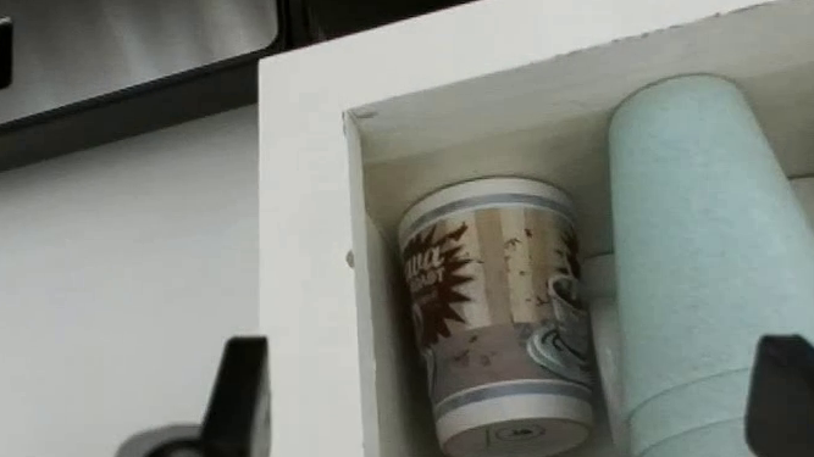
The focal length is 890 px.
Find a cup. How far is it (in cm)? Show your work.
Pixel: (487, 235)
Edge pixels: (415, 331), (585, 310)
Apparent span = sqrt((585 - 415)^2 + (331 - 310)^2) = 171 px
Actual span: about 7.7 cm
Distance from the camera = focal length * actual span / apparent span = 890 * 7.7 / 171 = 40.1 cm
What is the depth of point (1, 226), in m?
0.86
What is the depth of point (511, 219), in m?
0.41
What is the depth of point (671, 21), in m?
0.33
